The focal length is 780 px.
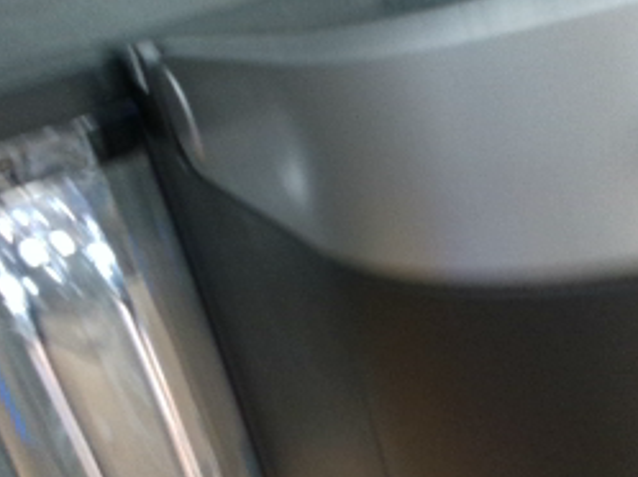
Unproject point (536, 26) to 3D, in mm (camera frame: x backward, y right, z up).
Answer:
(-88, 24, 24)

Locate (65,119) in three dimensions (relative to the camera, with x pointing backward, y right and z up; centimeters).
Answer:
(-22.1, -6.9, 3.3)

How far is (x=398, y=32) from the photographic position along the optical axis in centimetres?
10.0

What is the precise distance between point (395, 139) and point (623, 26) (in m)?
0.03

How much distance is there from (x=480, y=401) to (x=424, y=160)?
39 mm

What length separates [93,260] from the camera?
20.1 centimetres

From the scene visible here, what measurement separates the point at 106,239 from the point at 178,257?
0.141ft

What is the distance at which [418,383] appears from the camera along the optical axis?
0.406ft

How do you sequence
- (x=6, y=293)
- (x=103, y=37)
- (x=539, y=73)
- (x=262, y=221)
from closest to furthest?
(x=539, y=73) → (x=262, y=221) → (x=6, y=293) → (x=103, y=37)

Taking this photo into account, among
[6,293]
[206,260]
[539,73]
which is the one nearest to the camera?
[539,73]

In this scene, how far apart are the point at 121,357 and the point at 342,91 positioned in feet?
0.40

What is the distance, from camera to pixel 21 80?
21.7 cm

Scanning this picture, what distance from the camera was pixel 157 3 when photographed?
0.43 meters

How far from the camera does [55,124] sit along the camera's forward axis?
0.22m

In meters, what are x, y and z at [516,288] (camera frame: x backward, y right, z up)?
(-0.103, 0.026, -0.007)

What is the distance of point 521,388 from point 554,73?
1.79 inches

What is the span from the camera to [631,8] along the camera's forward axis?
86 mm

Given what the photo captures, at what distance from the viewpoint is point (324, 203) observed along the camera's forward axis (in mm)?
124

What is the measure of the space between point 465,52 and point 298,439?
14.6 centimetres

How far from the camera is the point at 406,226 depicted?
10.8cm

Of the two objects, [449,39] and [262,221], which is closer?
[449,39]

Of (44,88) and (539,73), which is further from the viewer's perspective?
(44,88)

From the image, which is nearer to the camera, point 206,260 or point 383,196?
point 383,196
